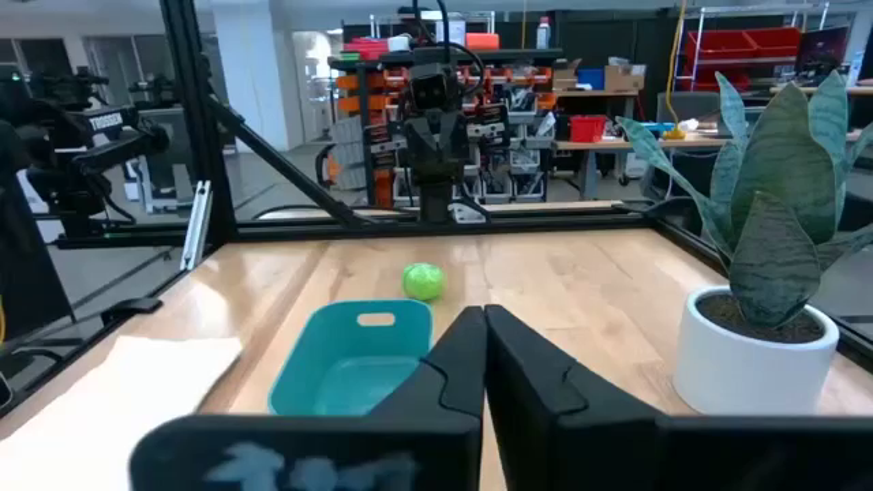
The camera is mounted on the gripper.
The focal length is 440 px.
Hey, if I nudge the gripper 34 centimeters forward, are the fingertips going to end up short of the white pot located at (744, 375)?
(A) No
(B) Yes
(A)
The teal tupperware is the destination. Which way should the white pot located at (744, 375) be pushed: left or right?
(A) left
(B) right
(A)
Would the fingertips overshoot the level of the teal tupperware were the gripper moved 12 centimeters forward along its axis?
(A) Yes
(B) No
(B)
